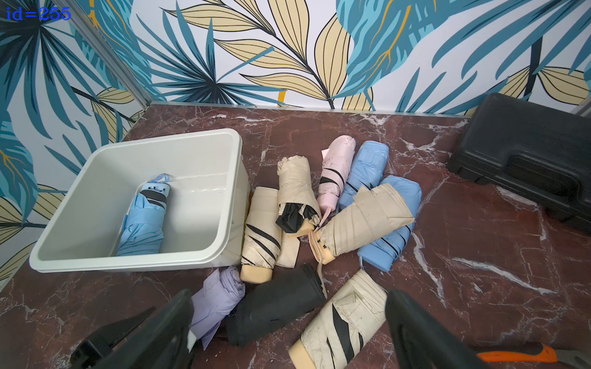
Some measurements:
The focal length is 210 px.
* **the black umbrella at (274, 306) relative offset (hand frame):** left by 0.025 metres; down by 0.205 metres; forward by 0.137 metres
